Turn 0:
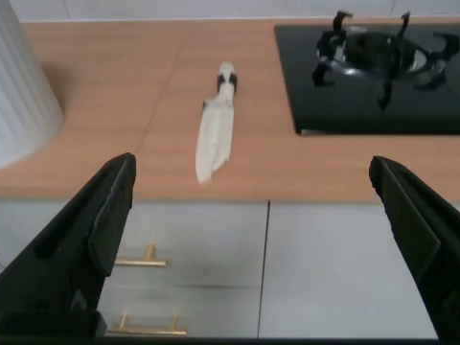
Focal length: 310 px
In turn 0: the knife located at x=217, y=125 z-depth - 14.8 inches
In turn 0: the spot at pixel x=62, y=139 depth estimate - 15.1 inches
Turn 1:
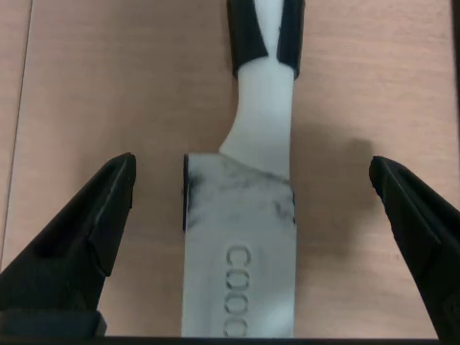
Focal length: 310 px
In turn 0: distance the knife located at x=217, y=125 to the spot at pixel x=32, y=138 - 8.8 inches
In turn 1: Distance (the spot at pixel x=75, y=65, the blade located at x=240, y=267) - 4.6 inches
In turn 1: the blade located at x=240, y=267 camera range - 4.8 inches
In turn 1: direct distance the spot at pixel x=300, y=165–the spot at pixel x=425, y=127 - 2.5 inches
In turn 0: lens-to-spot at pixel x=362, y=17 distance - 28.5 inches
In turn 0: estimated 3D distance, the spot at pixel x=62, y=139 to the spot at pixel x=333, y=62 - 16.5 inches
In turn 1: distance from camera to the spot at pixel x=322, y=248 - 5.5 inches
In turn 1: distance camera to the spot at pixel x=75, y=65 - 5.7 inches
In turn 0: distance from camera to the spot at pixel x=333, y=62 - 20.1 inches
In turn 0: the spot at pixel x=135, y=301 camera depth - 22.1 inches
